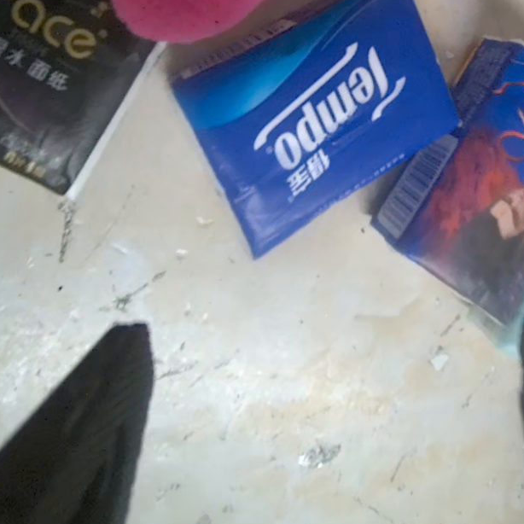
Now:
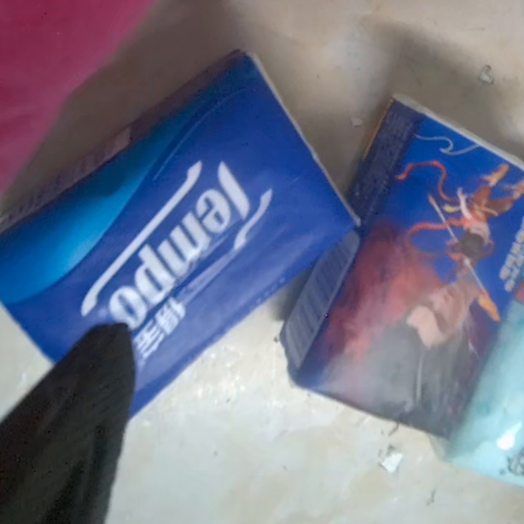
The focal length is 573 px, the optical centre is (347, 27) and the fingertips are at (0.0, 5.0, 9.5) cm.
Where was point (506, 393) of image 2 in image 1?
out of view
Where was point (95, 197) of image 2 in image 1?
[275, 55]
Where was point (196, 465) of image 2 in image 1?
[284, 330]
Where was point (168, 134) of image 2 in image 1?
[334, 17]
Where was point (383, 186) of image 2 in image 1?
[480, 99]
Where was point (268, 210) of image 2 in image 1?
[400, 93]
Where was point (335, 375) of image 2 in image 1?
[429, 246]
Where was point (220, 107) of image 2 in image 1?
[374, 4]
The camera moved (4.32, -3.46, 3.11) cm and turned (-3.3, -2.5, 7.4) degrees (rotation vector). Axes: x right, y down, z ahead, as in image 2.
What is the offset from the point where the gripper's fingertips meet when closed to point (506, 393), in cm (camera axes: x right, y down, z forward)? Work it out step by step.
In image 1: out of view, so can't triangulate
Depth ≈ 16.4 cm
Right of the camera ≈ 4.6 cm
Down from the camera ≈ 9.9 cm
Offset = (right, down, depth) - fingertips = (4.6, 9.9, 16.4) - (0.0, 5.0, 9.5) = (4.6, 4.9, 6.9) cm
Would closing now pinch that exact spot? no
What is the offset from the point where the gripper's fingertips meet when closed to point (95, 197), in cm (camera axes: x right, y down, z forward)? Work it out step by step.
In image 1: (275, 55)
Lens distortion: small
Corrected for the turn = (275, 55) rotated by (3.3, 2.5, -7.4) degrees = (302, 29)
Parallax in x = 302 - 95 = 207 px
Pixels from centre = 302 - 347 = -45 px
Depth = (focal length · move right - pixels from centre · move ahead) / parallax = (573 · 4.32 - (-45) · 3.11) / 207 = (2475.36 - (-139.95)) / 207 = 2615.31 / 207 = 12.6 cm
Right of the camera ≈ -5.6 cm
Down from the camera ≈ 3.5 cm
Offset = (right, down, depth) - fingertips = (-5.6, 3.5, 12.6) - (0.0, 5.0, 9.5) = (-5.6, -1.5, 3.1) cm
Would closing now pinch that exact spot? no
